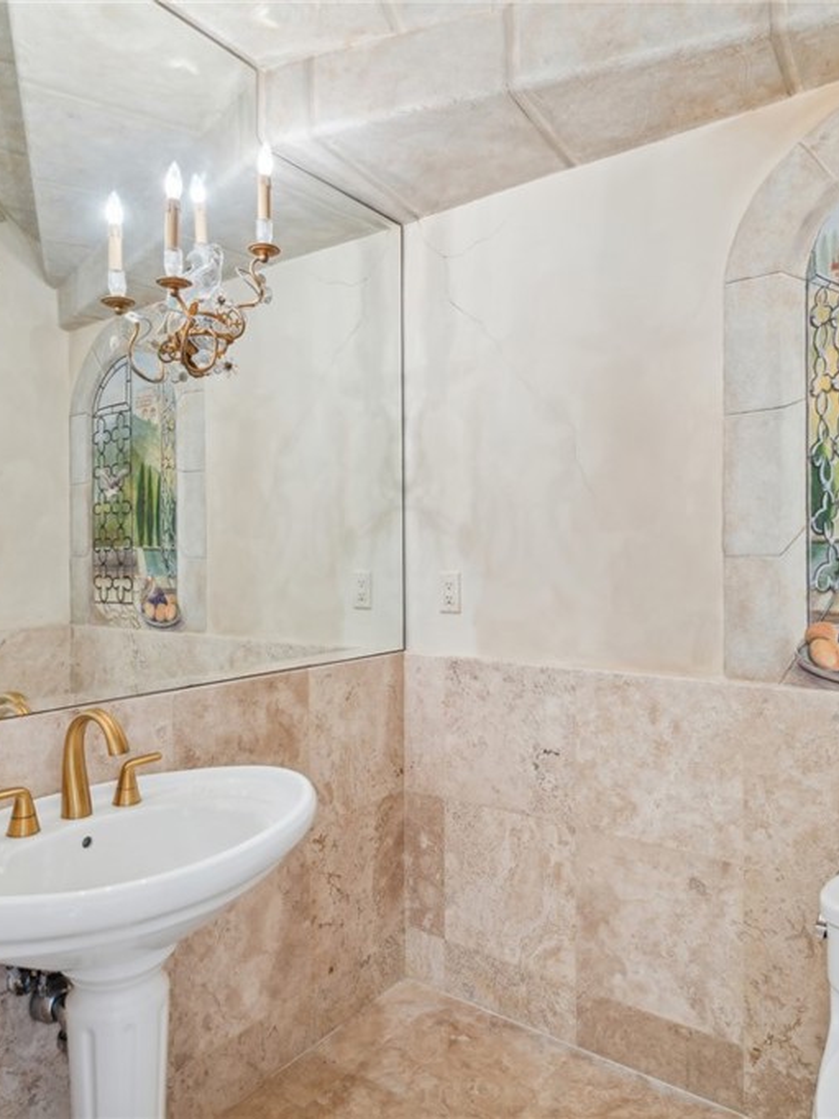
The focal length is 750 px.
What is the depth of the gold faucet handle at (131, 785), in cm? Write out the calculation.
Endpoints: (145, 753), (118, 807)
Actual size ≈ 11.7 cm
Size in pixels = sqrt((145 - 118)^2 + (807 - 753)^2) = 60 px
Distance = focal length * actual size / size in pixels = 750 * 11.7 / 60 = 146.2 cm
